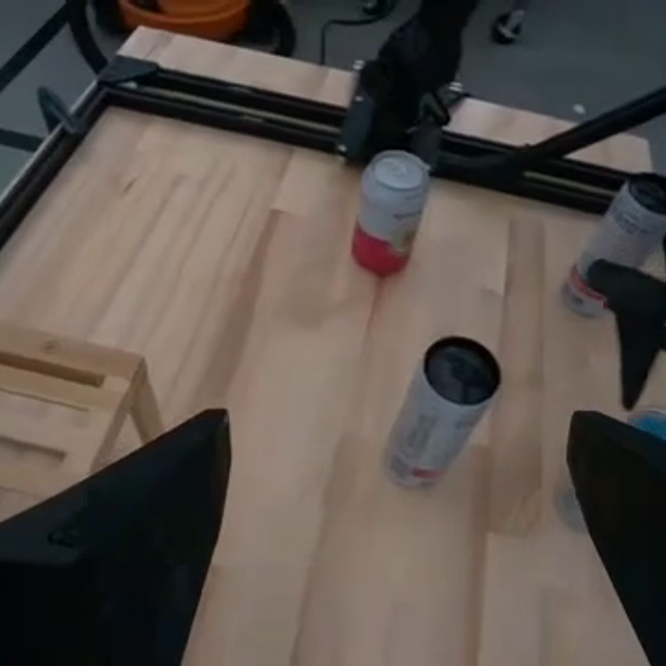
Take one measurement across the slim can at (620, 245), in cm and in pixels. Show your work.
Actual span ≈ 5.2 cm
Opposite edges: (599, 230), (643, 261)
Span in pixels = √((643 − 599)² + (261 − 230)²) = 54 px
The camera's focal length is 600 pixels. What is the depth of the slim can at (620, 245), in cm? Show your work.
Distance from the camera = focal length × actual span / span in pixels = 600 × 5.2 / 54 = 57.8 cm
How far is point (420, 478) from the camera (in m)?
0.506
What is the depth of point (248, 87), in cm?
79.8
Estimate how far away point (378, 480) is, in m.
0.528
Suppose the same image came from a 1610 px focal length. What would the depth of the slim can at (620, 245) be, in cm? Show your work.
Distance from the camera = focal length × actual span / span in pixels = 1610 × 5.2 / 54 = 155.0 cm
